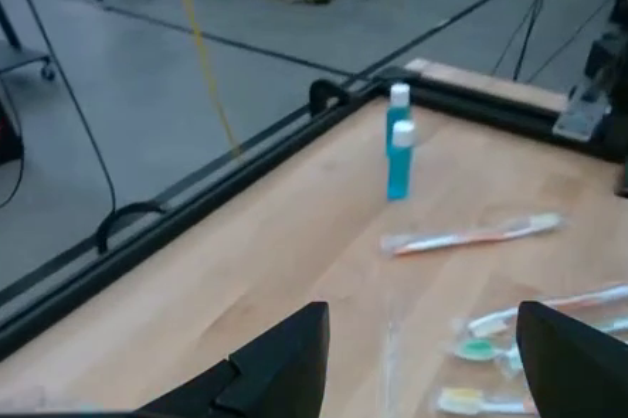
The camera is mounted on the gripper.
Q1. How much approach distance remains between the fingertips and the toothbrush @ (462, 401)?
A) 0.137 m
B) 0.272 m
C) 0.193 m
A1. C)

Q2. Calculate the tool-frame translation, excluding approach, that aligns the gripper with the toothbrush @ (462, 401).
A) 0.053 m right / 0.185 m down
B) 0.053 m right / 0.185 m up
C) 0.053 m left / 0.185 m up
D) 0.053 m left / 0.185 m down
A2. A)

